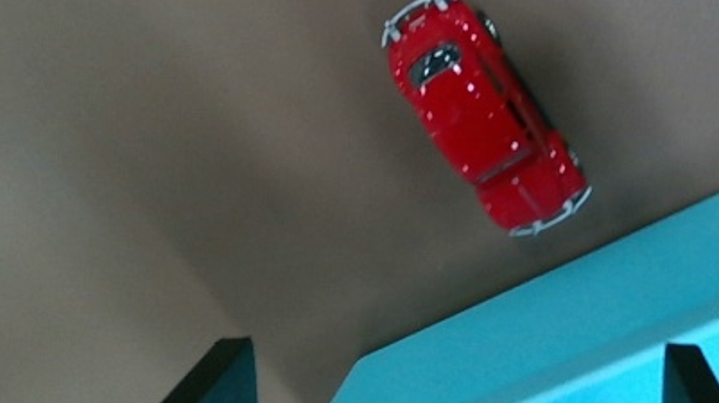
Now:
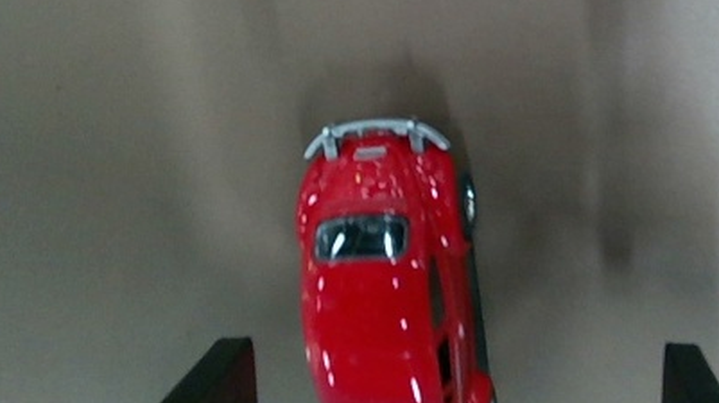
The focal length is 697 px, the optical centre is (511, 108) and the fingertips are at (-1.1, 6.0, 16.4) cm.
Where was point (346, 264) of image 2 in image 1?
[432, 80]
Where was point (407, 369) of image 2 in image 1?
[499, 130]
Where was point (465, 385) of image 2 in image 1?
[540, 133]
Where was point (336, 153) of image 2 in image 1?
[399, 33]
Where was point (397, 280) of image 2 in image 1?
[468, 83]
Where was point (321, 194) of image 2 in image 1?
[401, 58]
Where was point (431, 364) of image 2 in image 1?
[507, 116]
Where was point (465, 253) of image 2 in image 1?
[502, 55]
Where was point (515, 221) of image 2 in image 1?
[524, 27]
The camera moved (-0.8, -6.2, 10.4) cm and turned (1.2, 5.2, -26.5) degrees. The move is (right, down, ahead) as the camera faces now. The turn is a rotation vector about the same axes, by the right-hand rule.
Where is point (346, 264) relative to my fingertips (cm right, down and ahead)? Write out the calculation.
In image 1: (432, 80)
Lens distortion: small
Without the rotation = (432, 80) rotated by (-1.2, -5.2, 26.5) degrees = (387, 47)
Shift in y = 47 − 264 = -217 px
Pixels from centre = 47 − 108 = -61 px
Depth = (focal length × move down − pixels from centre × move ahead) ÷ shift = (697 × (-6.2) − (-61) × 10.4) ÷ (-217) = (-4321.4 − (-634.4)) ÷ (-217) = -3687 ÷ (-217) = 17.0 cm
Right of the camera = (x − centre x) × depth ÷ focal length = (346 − 511) × 17.0 ÷ 697 = -4.0 cm
Down from the camera = (y − centre y) × depth ÷ focal length = (264 − 108) × 17.0 ÷ 697 = 3.8 cm
From the fingertips = (right, down, depth) − fingertips = (-4.0, 3.8, 17.0) − (-1.1, 6.0, 16.4) = (-2.9, -2.2, 0.6) cm
Between the fingers? no
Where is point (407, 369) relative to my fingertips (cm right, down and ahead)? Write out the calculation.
In image 1: (499, 130)
Lens distortion: small
Without the rotation = (499, 130) rotated by (-1.2, -5.2, 26.5) degrees = (426, 122)
Shift in y = 122 − 369 = -247 px
Pixels from centre = 122 − 108 = 14 px
Depth = (focal length × move down − pixels from centre × move ahead) ÷ shift = (697 × (-6.2) − 14 × 10.4) ÷ (-247) = (-4321.4 − 145.6) ÷ (-247) = -4467 ÷ (-247) = 18.1 cm
Right of the camera = (x − centre x) × depth ÷ focal length = (407 − 511) × 18.1 ÷ 697 = -2.7 cm
Down from the camera = (y − centre y) × depth ÷ focal length = (369 − 108) × 18.1 ÷ 697 = 6.8 cm
From the fingertips = (right, down, depth) − fingertips = (-2.7, 6.8, 18.1) − (-1.1, 6.0, 16.4) = (-1.6, 0.8, 1.7) cm
Between the fingers? no
